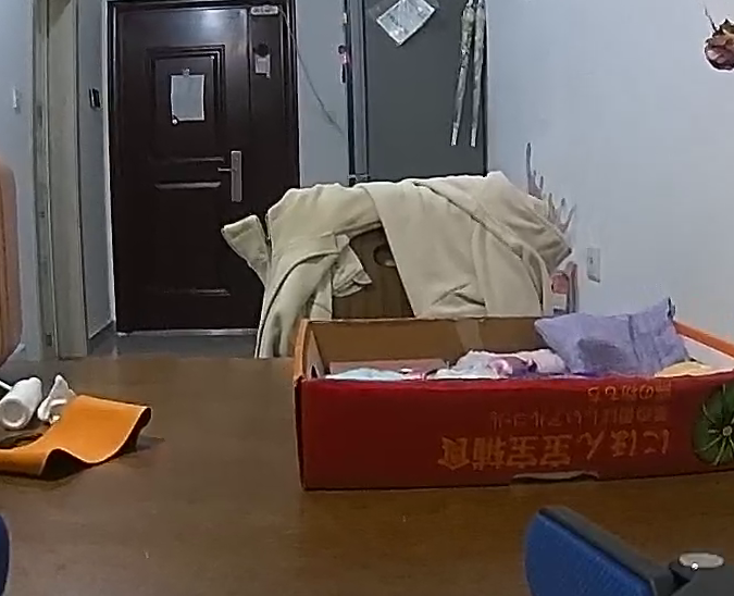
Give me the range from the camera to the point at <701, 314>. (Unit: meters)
approx. 1.562 meters
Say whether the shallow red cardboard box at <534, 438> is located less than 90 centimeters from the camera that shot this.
yes
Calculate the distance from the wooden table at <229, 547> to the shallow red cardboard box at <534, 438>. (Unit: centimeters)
approx. 20.0 centimeters
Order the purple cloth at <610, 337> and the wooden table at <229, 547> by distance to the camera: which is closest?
the wooden table
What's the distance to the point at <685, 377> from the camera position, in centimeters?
approx. 49.4 centimeters
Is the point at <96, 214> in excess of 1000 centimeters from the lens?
no
